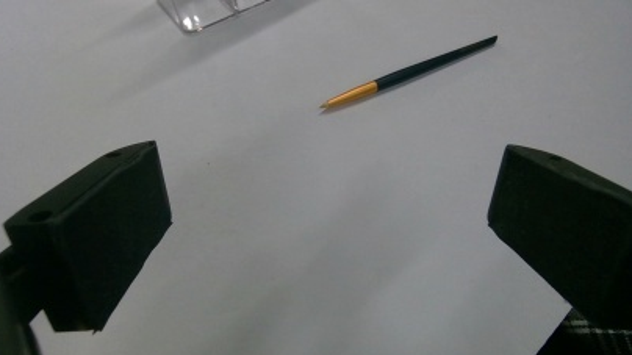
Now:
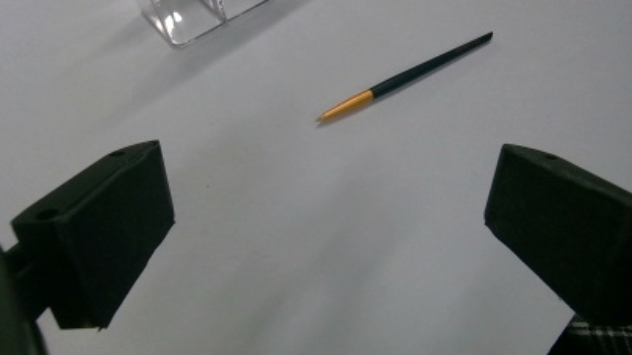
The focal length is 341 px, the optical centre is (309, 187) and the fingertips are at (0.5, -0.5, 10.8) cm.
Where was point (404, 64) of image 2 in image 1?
[409, 60]
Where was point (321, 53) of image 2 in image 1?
[328, 47]
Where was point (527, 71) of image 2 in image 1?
[531, 73]
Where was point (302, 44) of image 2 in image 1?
[310, 37]
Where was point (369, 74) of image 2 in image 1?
[374, 68]
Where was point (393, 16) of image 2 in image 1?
[400, 16]
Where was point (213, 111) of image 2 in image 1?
[219, 94]
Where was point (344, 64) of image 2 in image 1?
[350, 58]
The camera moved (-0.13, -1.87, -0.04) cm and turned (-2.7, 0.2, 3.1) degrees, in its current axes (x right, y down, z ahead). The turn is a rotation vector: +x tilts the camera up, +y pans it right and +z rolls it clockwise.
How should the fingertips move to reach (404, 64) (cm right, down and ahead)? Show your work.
Same point in image 1: (409, 60)
Lens distortion: small
Corrected for the turn = (409, 60) rotated by (2.7, -0.2, -3.1) degrees = (402, 36)
Disparity in y = 36 - 64 = -28 px
Pixels from centre = 36 - 187 = -151 px
Depth = (focal length × move down - pixels from centre × move ahead) / disparity = (341 × (-1.87) - (-151) × (-0.04)) / (-28) = (-637.67 - 6.04) / (-28) = -643.71 / (-28) = 23.0 cm
Right of the camera = (x - centre x) × depth / focal length = (404 - 309) × 23.0 / 341 = 6.4 cm
Down from the camera = (y - centre y) × depth / focal length = (64 - 187) × 23.0 / 341 = -8.3 cm
From the fingertips = (right, down, depth) - fingertips = (6.4, -8.3, 23.0) - (0.5, -0.5, 10.8) = (5.9, -7.8, 12.2) cm
If I closed now, would that point be between the fingertips? no
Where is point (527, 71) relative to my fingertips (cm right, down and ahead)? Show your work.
Same point in image 1: (531, 73)
Lens distortion: small
Corrected for the turn = (531, 73) rotated by (2.7, -0.2, -3.1) degrees = (526, 43)
Disparity in y = 43 - 71 = -28 px
Pixels from centre = 43 - 187 = -144 px
Depth = (focal length × move down - pixels from centre × move ahead) / disparity = (341 × (-1.87) - (-144) × (-0.04)) / (-28) = (-637.67 - 5.76) / (-28) = -643.43 / (-28) = 23.0 cm
Right of the camera ≈ 14.9 cm
Down from the camera ≈ -8.0 cm
From the fingertips = (right, down, depth) - fingertips = (14.9, -8.0, 23.0) - (0.5, -0.5, 10.8) = (14.4, -7.5, 12.2) cm
If I closed now, would that point be between the fingertips? no
